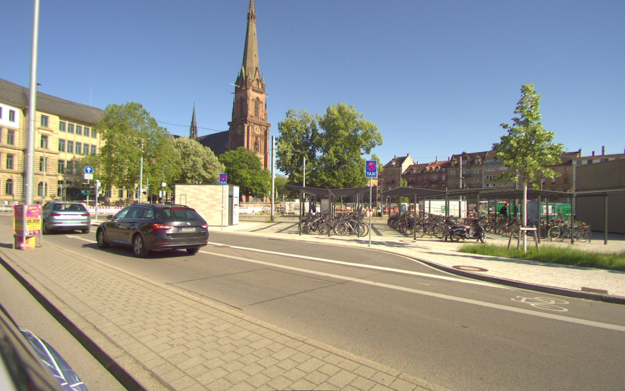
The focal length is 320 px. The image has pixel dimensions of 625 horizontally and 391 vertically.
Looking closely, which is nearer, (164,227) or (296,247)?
(164,227)

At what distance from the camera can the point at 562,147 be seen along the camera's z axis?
34.2 ft

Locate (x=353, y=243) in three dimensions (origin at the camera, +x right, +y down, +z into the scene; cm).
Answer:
(193, 201, 1361)

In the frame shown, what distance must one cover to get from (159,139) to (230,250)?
194ft

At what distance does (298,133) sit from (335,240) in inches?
2027

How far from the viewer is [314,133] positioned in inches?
2605

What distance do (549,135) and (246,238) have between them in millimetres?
12319

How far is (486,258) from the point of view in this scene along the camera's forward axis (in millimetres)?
10024

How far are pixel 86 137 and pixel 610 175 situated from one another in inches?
3484

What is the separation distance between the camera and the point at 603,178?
70.7ft

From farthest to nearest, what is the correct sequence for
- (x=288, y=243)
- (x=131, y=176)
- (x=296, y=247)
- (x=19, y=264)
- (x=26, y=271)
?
(x=131, y=176) > (x=288, y=243) > (x=296, y=247) > (x=19, y=264) > (x=26, y=271)

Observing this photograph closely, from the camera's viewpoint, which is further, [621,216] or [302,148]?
[302,148]

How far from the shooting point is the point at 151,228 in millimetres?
8598

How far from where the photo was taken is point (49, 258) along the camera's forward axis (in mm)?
7991

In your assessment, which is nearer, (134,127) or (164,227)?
(164,227)

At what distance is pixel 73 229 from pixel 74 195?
69829mm

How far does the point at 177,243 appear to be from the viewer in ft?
28.4

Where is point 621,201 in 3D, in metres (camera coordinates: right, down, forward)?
(19.45, 0.40, 20.10)

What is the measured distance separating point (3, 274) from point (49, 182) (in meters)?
75.1

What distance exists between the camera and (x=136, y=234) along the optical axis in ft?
30.1

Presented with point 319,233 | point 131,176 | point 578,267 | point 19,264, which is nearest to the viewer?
point 19,264

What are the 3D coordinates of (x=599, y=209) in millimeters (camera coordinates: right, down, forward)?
(19573, 960, 21770)

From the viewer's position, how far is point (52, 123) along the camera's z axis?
66.5 m
